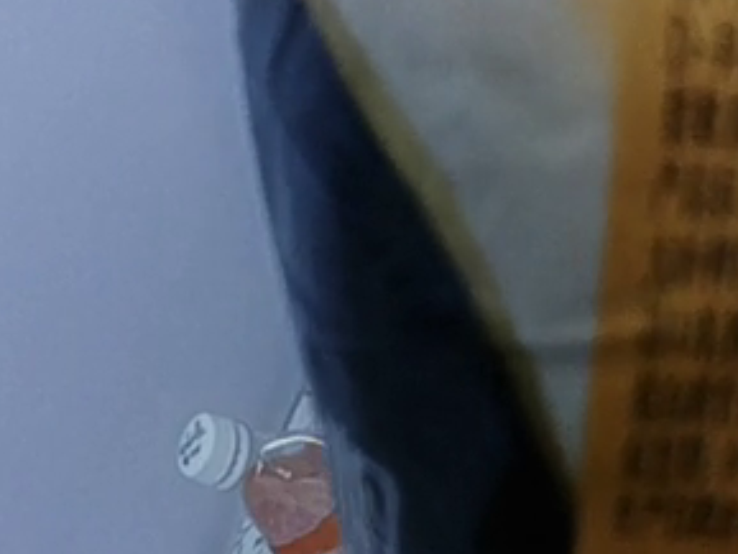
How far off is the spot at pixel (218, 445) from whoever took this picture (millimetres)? around 361 millimetres
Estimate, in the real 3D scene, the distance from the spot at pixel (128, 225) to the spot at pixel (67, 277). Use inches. around 2.4 inches
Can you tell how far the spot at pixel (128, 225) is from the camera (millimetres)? around 638 millimetres
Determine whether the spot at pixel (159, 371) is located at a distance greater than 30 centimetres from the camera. yes
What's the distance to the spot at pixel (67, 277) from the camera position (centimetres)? around 61.4 centimetres
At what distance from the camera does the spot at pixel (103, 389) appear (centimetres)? around 63.2 centimetres
